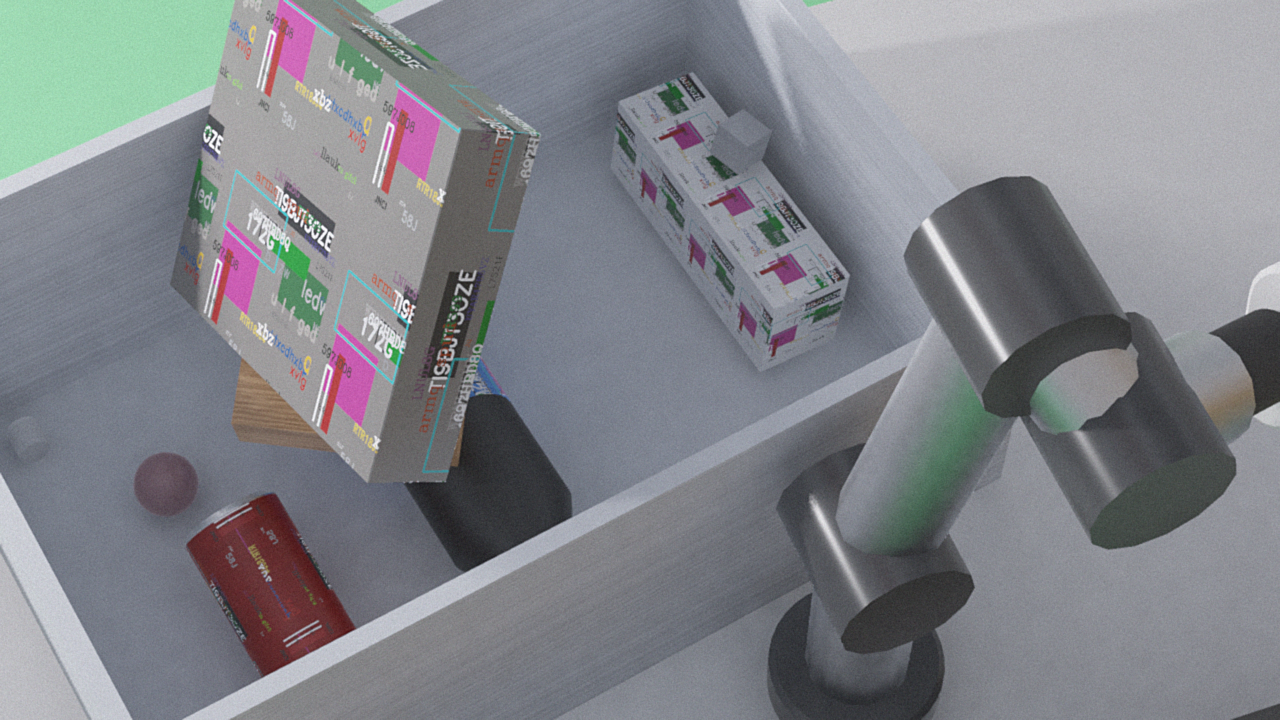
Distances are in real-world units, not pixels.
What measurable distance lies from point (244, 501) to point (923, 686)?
1.442ft

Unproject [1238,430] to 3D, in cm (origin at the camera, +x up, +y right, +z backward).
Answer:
(-3.7, 31.7, -138.5)

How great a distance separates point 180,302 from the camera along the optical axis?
5.885 ft

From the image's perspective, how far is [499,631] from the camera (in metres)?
1.523

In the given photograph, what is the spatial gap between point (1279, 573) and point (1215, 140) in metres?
0.356

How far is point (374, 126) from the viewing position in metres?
1.483

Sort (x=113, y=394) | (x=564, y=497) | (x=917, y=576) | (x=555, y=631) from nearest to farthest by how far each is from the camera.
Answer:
1. (x=917, y=576)
2. (x=555, y=631)
3. (x=564, y=497)
4. (x=113, y=394)

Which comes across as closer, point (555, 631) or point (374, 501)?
point (555, 631)

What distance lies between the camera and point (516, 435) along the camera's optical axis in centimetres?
168.2

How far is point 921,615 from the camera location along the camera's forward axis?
151.2 centimetres

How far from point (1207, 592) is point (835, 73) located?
41.8cm

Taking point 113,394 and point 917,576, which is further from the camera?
point 113,394

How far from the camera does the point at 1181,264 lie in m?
1.851

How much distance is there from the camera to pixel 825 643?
1.583m

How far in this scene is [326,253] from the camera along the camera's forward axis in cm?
152.5

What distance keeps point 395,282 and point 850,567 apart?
11.91 inches

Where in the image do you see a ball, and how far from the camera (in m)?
(166, 484), 1.707 m

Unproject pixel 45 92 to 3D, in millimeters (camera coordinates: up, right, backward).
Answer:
(315, -700, -3084)
